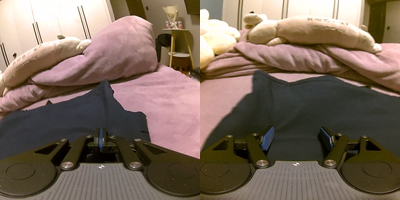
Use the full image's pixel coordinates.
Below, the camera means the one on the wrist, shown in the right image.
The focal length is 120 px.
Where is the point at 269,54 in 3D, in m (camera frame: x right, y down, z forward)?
(-0.116, -0.176, 0.406)

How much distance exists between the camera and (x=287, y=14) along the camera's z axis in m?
1.47

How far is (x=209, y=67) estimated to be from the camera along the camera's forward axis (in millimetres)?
356

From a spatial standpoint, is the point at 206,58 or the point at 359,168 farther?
the point at 206,58

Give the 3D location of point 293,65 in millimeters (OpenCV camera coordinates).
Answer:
(-26, -132, 434)

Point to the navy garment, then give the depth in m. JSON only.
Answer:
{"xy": [326, 107], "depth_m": 0.197}

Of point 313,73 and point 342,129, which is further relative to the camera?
point 313,73

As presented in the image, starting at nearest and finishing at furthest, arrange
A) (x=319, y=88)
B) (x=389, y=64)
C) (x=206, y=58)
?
1. (x=319, y=88)
2. (x=206, y=58)
3. (x=389, y=64)

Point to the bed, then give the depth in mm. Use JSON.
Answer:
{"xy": [203, 104], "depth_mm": 240}

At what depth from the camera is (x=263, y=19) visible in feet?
1.42

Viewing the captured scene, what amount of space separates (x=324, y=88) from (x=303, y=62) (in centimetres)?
24.2

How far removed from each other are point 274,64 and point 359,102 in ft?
1.09

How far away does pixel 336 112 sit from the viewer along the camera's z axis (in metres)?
0.19

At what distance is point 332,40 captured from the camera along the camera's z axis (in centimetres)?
41.8

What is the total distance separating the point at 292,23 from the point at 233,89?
34.2 cm

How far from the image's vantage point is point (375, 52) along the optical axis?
44.6 centimetres

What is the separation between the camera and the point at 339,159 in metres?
0.06

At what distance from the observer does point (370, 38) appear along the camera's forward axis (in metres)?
0.42

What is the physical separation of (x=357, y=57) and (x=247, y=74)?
451mm
